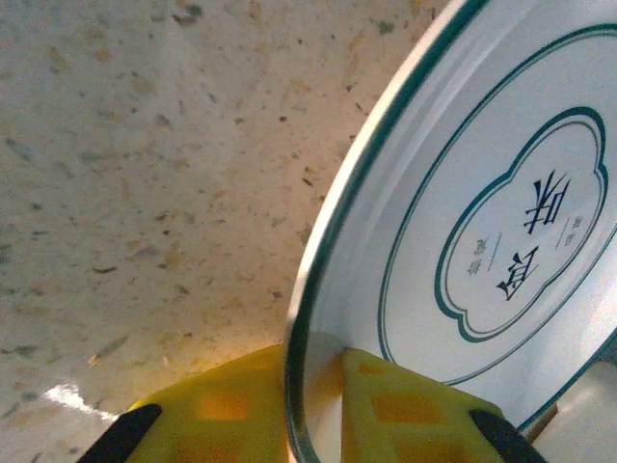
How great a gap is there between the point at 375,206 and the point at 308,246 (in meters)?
0.015

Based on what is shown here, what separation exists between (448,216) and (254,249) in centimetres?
4.8

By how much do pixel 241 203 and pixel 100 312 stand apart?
31mm

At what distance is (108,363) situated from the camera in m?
0.069

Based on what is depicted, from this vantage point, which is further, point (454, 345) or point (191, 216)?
point (454, 345)

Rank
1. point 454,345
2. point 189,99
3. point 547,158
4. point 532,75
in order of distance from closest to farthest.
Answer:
1. point 189,99
2. point 532,75
3. point 547,158
4. point 454,345

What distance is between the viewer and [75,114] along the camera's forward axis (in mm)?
52

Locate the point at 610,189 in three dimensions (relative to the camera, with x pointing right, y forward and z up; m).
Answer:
(0.104, 0.128, 0.014)

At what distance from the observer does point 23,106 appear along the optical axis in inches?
1.91

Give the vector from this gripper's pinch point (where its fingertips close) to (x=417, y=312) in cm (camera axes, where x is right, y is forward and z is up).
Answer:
(2.9, 1.0, 1.2)

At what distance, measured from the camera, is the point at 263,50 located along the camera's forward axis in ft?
0.199

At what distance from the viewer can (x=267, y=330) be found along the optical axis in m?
0.086

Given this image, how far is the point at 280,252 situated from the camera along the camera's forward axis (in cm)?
7.8

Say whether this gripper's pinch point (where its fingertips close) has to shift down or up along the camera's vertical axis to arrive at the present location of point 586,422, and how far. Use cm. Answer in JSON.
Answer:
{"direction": "down", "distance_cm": 7.7}

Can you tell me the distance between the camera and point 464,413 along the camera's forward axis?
6.1 cm

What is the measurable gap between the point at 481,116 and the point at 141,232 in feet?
0.229

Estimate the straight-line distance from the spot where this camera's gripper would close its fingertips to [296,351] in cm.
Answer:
2.1

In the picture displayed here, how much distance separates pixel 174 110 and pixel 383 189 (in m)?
0.038

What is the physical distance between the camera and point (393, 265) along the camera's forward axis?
0.285 feet

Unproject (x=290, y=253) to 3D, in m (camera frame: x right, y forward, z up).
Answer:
(-0.004, 0.080, -0.005)

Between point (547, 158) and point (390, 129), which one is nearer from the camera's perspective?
point (390, 129)

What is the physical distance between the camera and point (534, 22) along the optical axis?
69 millimetres

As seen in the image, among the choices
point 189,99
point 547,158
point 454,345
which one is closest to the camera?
point 189,99

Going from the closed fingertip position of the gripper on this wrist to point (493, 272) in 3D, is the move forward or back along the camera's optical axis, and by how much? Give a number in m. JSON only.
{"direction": "forward", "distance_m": 0.022}

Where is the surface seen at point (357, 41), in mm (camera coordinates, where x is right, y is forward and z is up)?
(9, 68, 34)
